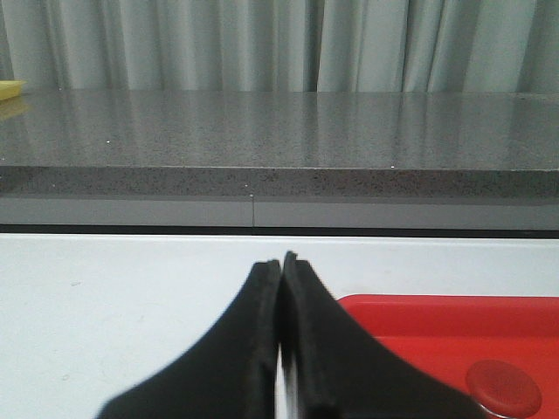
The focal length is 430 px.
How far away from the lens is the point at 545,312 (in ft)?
1.25

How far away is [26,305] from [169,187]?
0.20m

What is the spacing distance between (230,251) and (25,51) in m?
0.95

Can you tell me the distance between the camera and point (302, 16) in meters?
1.06

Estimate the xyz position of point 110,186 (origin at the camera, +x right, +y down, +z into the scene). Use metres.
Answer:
(-0.217, -0.005, 0.551)

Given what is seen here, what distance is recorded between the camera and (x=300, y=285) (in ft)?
0.34

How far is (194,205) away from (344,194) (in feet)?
0.65

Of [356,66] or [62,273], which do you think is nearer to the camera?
[62,273]

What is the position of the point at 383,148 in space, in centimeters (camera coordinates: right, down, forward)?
(14.8, -5.9, 61.3)

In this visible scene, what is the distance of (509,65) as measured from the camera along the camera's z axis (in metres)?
1.11

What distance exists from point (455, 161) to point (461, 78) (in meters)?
0.69

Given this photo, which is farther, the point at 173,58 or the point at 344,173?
the point at 173,58

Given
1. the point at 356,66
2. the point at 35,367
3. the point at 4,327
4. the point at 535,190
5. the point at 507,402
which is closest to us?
the point at 507,402

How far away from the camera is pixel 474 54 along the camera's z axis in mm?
1119

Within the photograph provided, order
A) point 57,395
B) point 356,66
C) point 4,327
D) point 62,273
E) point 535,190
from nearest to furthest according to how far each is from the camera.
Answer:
point 57,395 → point 4,327 → point 62,273 → point 535,190 → point 356,66

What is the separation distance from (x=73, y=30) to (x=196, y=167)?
0.80 meters

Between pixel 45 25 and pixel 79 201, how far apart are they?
813mm

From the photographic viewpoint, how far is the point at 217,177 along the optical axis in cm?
54.2

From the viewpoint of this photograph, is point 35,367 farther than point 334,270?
No

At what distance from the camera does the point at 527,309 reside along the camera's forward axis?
1.249ft

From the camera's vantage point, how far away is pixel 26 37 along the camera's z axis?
1.12m

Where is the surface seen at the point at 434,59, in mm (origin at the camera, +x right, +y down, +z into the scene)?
(393, -332, 1097)

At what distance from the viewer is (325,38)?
1.08m
